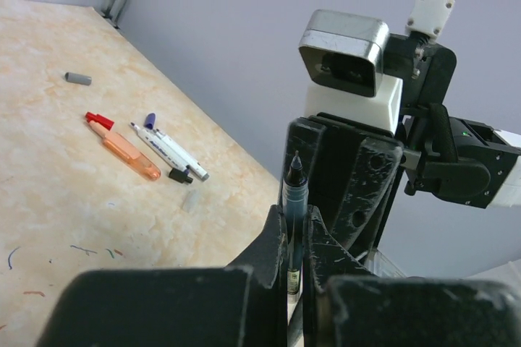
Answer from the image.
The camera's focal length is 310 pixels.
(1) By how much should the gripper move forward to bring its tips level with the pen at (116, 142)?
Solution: 21.5 cm
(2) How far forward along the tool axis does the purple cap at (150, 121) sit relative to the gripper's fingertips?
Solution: 29.8 cm
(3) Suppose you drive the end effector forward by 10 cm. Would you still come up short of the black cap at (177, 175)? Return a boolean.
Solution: true
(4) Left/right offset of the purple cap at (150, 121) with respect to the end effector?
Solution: left 23.2 cm
